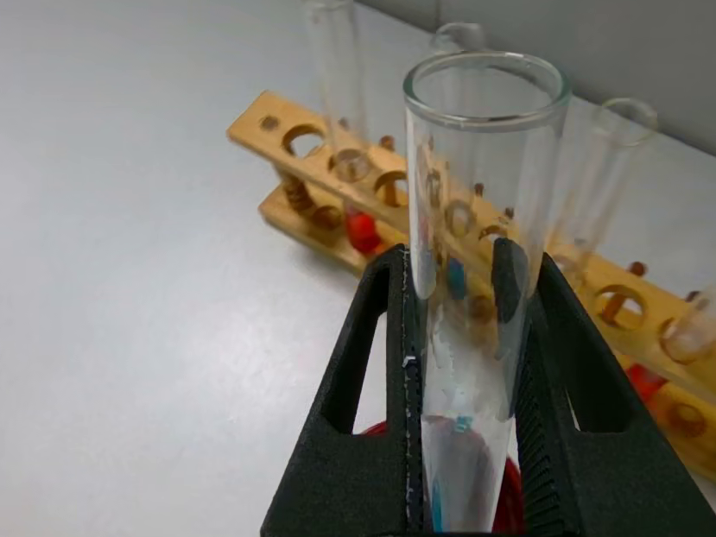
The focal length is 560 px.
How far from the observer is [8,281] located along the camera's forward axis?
378mm

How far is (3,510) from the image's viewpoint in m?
0.303

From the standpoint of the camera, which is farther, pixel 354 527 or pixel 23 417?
pixel 23 417

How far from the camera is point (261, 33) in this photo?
1.603ft

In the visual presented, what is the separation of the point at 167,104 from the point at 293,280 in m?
0.193

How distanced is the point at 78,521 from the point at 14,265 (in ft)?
0.577

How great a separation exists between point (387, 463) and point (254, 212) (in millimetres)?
322

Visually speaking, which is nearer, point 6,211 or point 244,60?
point 6,211

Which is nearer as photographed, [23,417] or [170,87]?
[23,417]

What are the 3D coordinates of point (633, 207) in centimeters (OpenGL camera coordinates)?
(18.4, 4.1, -36.1)

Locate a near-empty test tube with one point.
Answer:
(473, 252)

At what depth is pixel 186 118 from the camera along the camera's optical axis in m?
0.443

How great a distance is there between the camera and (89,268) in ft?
1.242

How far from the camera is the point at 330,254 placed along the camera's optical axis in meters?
0.356

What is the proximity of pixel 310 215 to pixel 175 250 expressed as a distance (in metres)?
0.092

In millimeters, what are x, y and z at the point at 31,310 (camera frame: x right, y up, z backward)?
(-200, -26, -365)

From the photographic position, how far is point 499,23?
0.424 metres

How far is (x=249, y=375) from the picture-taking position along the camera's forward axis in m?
0.330
